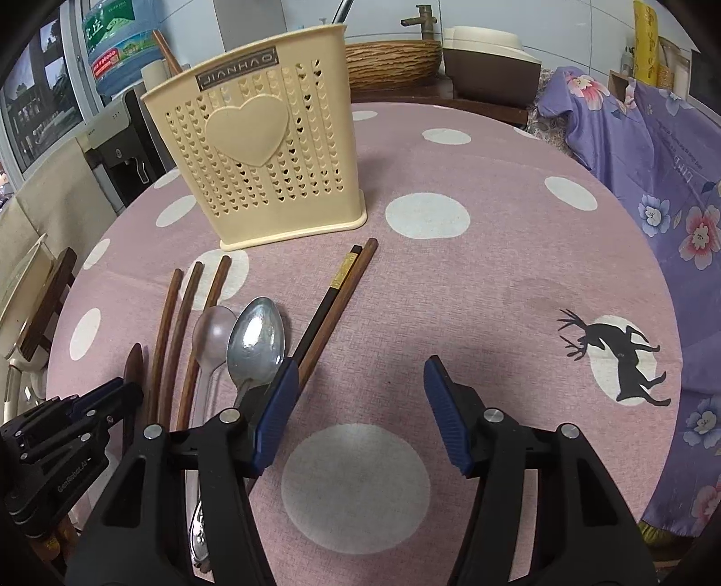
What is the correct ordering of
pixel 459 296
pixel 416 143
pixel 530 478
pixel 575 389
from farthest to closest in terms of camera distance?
1. pixel 416 143
2. pixel 459 296
3. pixel 575 389
4. pixel 530 478

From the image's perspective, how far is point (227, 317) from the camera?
0.536ft

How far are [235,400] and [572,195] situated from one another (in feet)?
1.19

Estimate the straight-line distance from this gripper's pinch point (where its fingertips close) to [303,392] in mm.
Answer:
39

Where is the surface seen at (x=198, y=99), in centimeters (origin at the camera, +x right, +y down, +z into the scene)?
(-10.3, -12.1, 12.1)

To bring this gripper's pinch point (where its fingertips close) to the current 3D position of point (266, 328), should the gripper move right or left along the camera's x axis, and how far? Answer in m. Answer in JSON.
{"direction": "left", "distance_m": 0.056}

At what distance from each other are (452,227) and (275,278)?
0.14 meters

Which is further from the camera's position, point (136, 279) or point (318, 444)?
point (136, 279)

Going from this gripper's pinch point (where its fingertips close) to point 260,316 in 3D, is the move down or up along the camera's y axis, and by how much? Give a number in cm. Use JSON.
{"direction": "up", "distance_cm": 2.2}

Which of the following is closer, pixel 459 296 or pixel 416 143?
pixel 459 296

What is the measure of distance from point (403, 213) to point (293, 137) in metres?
0.11

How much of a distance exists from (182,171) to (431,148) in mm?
282

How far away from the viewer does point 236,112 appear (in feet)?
0.44

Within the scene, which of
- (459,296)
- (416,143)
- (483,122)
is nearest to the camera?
(459,296)

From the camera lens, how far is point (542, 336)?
14.2 cm

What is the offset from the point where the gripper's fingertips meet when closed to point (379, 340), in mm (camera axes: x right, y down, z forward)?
(9, -9, 27)

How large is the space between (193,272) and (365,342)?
0.531ft

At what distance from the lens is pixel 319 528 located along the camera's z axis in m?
0.10

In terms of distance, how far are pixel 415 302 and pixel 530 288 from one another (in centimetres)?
8.3

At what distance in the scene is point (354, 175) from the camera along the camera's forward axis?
0.19 m

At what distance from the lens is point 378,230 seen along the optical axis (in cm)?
21.6

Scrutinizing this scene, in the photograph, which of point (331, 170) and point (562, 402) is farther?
point (331, 170)

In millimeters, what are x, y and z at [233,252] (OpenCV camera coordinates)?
(-112, -34, 223)

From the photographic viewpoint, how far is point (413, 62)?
50.2 cm

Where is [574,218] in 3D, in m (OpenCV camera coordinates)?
(0.208, -0.071, 0.205)

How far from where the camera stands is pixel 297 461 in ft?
0.39

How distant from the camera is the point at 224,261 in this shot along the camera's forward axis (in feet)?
0.69
